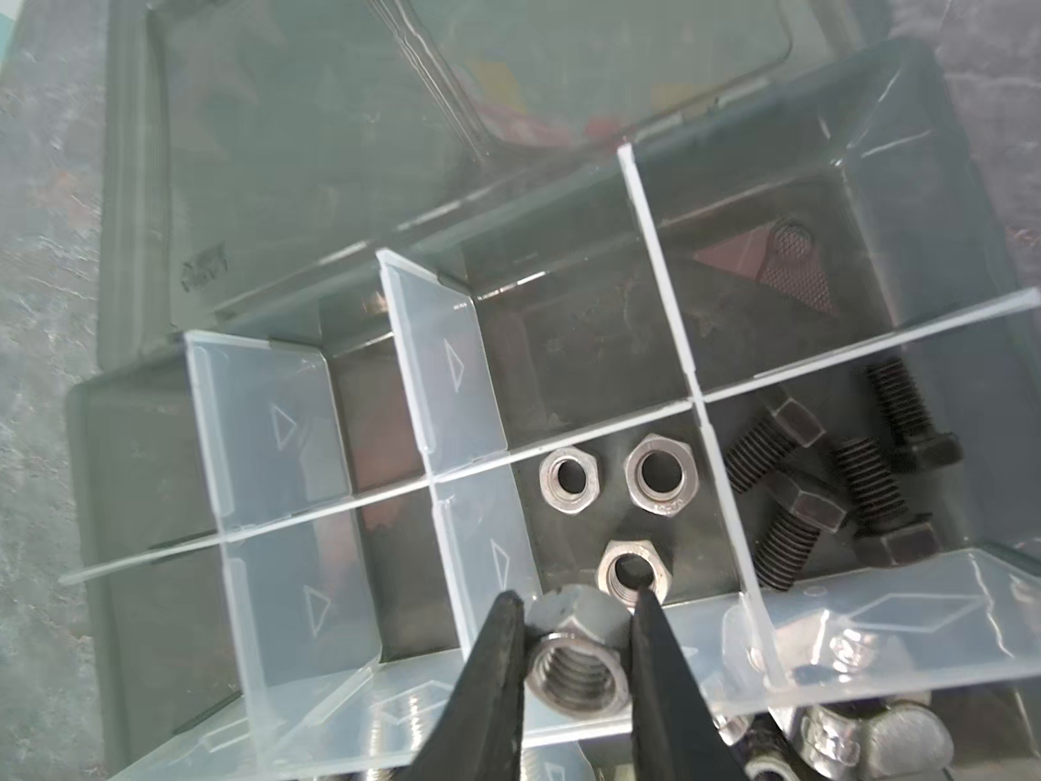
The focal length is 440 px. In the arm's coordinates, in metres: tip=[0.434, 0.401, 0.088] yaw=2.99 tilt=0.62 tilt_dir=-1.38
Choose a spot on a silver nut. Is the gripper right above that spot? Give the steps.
Silver nut: at (576, 659)
Going straight down, the gripper lands at: (573, 623)
Offset right in the picture ≈ 0.002 m
Offset up in the picture ≈ -0.004 m
Picture right, in the arm's axes = (cos(yaw), sin(yaw)) = (cos(2.99), sin(2.99)) = (-0.989, 0.151)
Picture up, in the arm's axes = (-sin(yaw), cos(yaw)) = (-0.151, -0.989)
Move = offset right × picture right + offset up × picture up = 0.002 × (-0.989, 0.151) + (-0.004) × (-0.151, -0.989) = (-0.001, 0.004) m
New position = tip + move = (0.434, 0.401) + (-0.001, 0.004) = (0.433, 0.405) m
Length of the move = √((-0.001)² + 0.004²) = 0.004 m
Lined up (within 0.02 m)? 0.004 < 0.02, so yes
